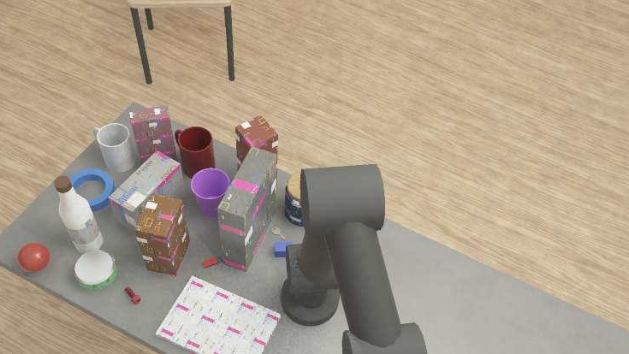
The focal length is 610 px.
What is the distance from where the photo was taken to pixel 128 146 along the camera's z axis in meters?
1.472

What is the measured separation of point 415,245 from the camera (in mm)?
1446

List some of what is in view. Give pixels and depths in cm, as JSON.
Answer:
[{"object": "cup", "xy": [210, 188], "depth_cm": 146.8}, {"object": "mug", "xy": [195, 143], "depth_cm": 152.3}, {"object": "box", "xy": [141, 186], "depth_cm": 137.7}]

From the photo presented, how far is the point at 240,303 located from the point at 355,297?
1.738 feet

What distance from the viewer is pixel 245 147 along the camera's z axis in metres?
1.356

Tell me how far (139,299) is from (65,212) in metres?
0.238

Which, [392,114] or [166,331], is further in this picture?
[392,114]

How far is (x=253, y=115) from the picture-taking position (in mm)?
2800

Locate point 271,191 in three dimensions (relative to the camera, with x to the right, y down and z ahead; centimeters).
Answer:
(-9.5, 3.1, 136.2)

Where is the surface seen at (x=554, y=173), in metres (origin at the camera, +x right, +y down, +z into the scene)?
(1.079, -0.018, 2.720)

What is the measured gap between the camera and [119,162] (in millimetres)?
1488

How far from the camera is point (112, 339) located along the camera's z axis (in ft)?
7.010

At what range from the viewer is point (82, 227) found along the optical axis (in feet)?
4.258

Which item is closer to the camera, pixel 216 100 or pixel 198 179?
pixel 198 179

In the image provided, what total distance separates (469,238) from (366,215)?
1.753 meters

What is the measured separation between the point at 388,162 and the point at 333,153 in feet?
0.816

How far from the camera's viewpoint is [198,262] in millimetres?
1383

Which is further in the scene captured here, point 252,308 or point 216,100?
point 216,100
